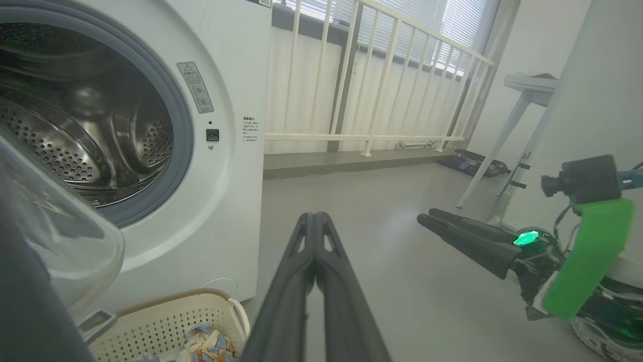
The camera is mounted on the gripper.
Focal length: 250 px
For pixel (421,193) versus pixel (203,20), closer to the camera is pixel (203,20).
For pixel (322,149) versus pixel (318,33), closer to the camera is pixel (318,33).
For pixel (278,131) versus pixel (256,241), closer to the camera is pixel (256,241).
From pixel (421,193) to pixel (318,33) it is 109 centimeters.
Pixel (340,176) is at a depth of 161 centimeters.
The real-world distance between pixel (256,241) and pixel (322,149) is approximately 123 centimeters.
